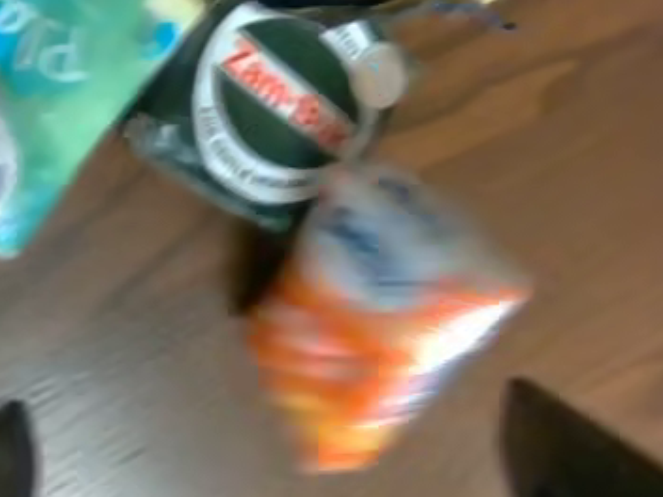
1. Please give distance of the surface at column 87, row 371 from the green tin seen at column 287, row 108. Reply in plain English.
9.8 cm
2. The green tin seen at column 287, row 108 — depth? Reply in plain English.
Its depth is about 15.5 cm.
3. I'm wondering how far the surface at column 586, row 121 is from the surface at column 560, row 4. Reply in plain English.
Somewhere around 5.3 cm.
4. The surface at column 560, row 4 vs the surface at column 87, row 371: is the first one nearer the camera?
no
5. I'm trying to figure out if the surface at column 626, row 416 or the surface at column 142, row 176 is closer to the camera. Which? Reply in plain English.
Should be the surface at column 142, row 176.
